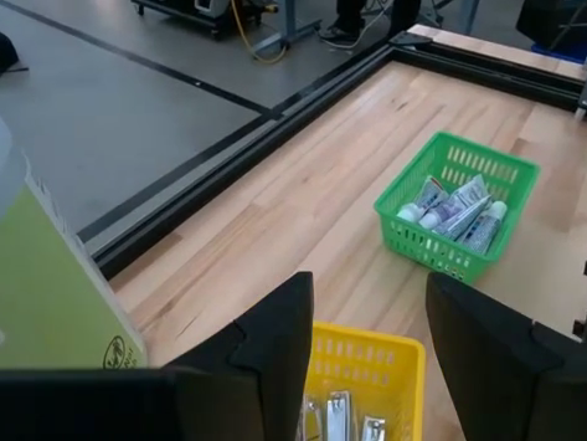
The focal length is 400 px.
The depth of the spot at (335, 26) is 2915 mm.
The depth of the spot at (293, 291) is 93 mm.
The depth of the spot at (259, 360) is 63 mm.
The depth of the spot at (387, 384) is 275 mm.
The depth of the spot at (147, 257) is 395 mm.
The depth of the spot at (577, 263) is 360 mm.
